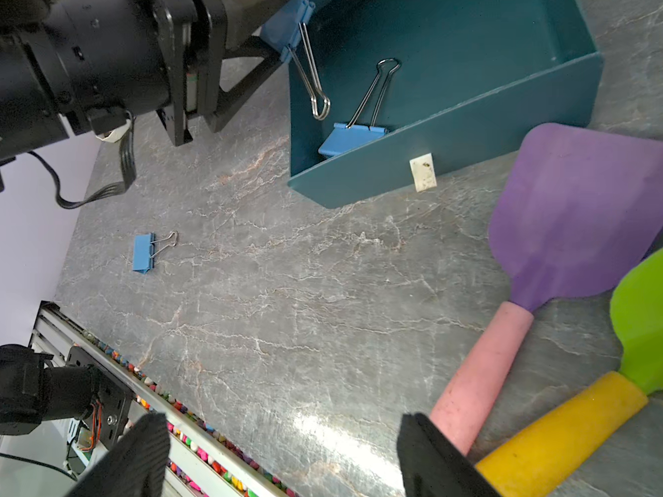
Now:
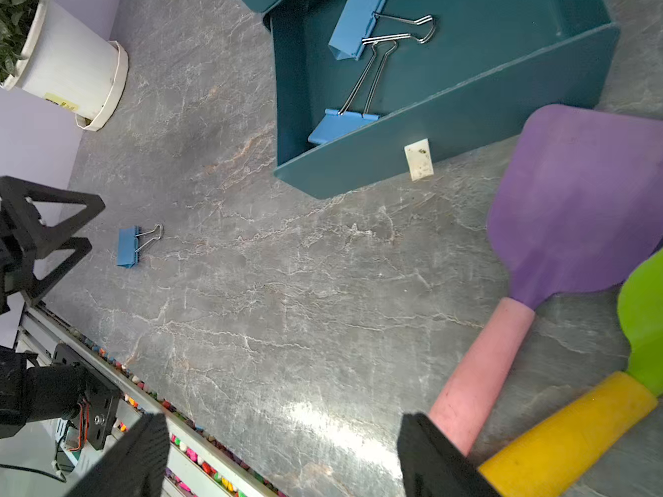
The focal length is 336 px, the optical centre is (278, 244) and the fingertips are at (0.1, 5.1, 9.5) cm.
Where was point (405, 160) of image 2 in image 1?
[410, 173]
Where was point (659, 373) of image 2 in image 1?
[650, 373]
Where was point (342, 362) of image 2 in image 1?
[350, 363]
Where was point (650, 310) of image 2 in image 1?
[640, 314]
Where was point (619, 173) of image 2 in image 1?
[610, 186]
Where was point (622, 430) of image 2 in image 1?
[615, 426]
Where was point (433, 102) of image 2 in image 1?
[437, 120]
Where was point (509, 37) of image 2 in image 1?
[507, 60]
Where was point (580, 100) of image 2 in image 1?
[573, 119]
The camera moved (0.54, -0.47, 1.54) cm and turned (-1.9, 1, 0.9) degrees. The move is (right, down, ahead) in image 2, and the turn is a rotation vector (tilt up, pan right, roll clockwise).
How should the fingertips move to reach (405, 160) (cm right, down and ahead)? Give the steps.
Match in image 1: (410, 173)
Lens distortion: small
Corrected for the turn = (410, 173) rotated by (1.9, -1, -0.9) degrees = (403, 160)
Shift in x = 403 - 405 = -2 px, too small to triangulate
Depth ≈ 23.3 cm
Right of the camera ≈ 8.8 cm
Down from the camera ≈ -5.4 cm
From the fingertips = (right, down, depth) - fingertips = (8.8, -5.4, 23.3) - (0.1, 5.1, 9.5) = (8.7, -10.5, 13.8) cm
Would the fingertips close on that exact spot? no
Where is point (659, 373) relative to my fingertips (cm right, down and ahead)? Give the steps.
Match in image 1: (650, 373)
Lens distortion: small
Corrected for the turn = (650, 373) rotated by (1.9, -1, -0.9) degrees = (635, 352)
Shift in x = 635 - 659 = -24 px
Pixels from centre = 635 - 278 = 357 px
Depth = (focal length × move right - pixels from centre × move ahead) / shift = (336 × 0.54 - 357 × 1.54) / (-24) = (181.44 - 549.78) / (-24) = -368.34 / (-24) = 15.3 cm
Right of the camera ≈ 17.4 cm
Down from the camera ≈ 5.6 cm
From the fingertips = (right, down, depth) - fingertips = (17.4, 5.6, 15.3) - (0.1, 5.1, 9.5) = (17.3, 0.5, 5.8) cm
Would the fingertips close on that exact spot? no
